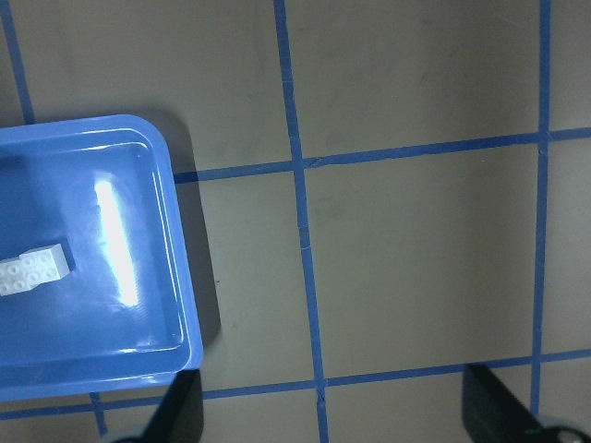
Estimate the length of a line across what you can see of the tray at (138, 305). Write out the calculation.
Physical size ≈ 27.2 cm
Edge pixels: (101, 117), (101, 391)
Size in the image = 391 − 117 = 274 px
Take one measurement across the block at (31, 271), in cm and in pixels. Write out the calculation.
Physical size ≈ 3.4 cm
Edge pixels: (25, 253), (36, 286)
Size in the image = √((36 − 25)² + (286 − 253)²) = 35 px
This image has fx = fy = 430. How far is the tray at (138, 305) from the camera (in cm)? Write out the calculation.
Depth = focal length × physical size / size in the image = 430 × 27.2 / 274 = 42.7 cm
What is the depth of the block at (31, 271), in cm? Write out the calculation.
Depth = focal length × physical size / size in the image = 430 × 3.4 / 35 = 41.8 cm
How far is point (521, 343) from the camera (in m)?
0.465
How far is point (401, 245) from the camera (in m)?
0.435
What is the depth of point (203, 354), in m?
0.426
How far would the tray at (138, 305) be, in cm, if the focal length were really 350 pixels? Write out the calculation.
Depth = focal length × physical size / size in the image = 350 × 27.2 / 274 = 34.7 cm
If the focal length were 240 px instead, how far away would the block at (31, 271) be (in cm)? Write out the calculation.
Depth = focal length × physical size / size in the image = 240 × 3.4 / 35 = 23.3 cm
